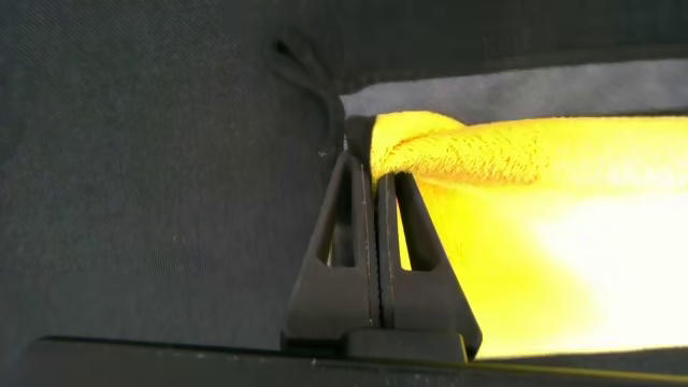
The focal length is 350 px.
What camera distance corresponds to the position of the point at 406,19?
0.17 meters

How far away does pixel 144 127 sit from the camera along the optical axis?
0.18 metres

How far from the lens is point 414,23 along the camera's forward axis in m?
0.17

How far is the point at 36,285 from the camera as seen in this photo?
0.18 metres

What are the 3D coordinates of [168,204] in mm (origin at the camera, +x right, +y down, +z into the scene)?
(-88, 7, 181)

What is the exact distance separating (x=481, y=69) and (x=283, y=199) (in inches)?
4.78

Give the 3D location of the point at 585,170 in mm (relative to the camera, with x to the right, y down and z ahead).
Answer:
(118, -10, 163)

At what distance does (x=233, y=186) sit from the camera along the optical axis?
0.18 m

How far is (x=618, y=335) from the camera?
17.9 centimetres

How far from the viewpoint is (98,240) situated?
18.3cm

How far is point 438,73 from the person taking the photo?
0.18m

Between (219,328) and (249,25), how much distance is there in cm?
15.9

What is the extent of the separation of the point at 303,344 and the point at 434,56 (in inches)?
5.88

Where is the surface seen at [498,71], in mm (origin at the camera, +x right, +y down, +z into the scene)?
(83, -62, 179)

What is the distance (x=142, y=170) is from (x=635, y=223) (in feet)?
0.82

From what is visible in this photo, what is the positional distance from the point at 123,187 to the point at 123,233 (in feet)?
0.08

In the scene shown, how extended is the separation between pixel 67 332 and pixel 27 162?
0.306 ft

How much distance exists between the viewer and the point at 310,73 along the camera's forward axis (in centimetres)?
17.4
